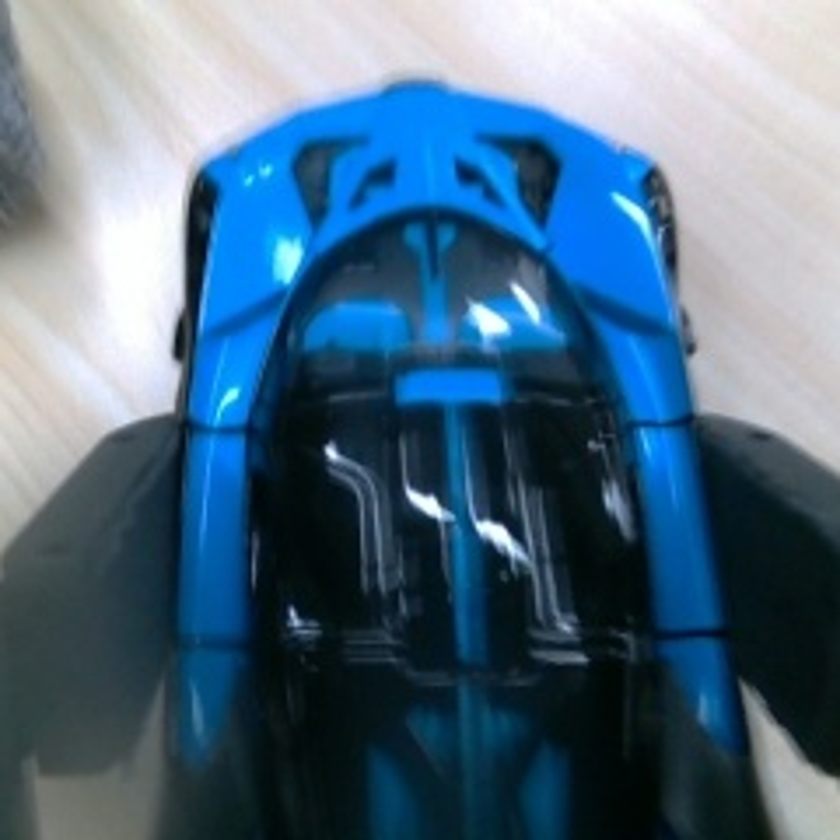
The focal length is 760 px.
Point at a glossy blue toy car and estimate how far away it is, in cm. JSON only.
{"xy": [453, 621], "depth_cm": 7.6}
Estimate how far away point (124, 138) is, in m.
0.137
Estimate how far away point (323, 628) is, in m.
0.078
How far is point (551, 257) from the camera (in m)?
0.087
